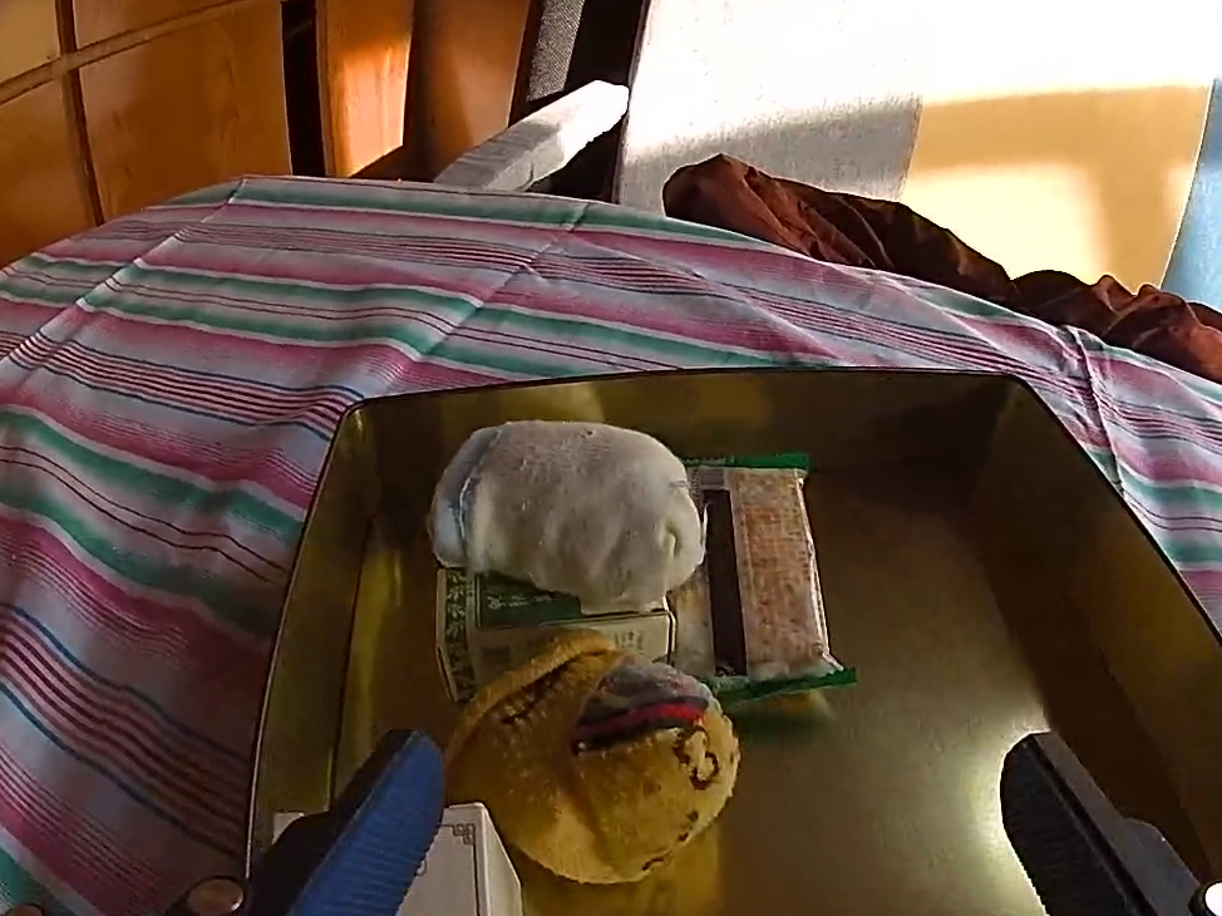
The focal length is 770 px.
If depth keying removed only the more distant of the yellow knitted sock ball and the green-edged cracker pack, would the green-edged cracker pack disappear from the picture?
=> yes
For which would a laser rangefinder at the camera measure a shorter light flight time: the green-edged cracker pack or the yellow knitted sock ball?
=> the yellow knitted sock ball
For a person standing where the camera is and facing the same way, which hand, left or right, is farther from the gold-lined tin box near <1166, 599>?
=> left
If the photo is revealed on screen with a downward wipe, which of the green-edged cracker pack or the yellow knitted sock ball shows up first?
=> the green-edged cracker pack
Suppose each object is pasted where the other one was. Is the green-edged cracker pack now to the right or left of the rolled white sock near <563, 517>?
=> left
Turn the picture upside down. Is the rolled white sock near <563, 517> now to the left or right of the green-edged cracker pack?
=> right
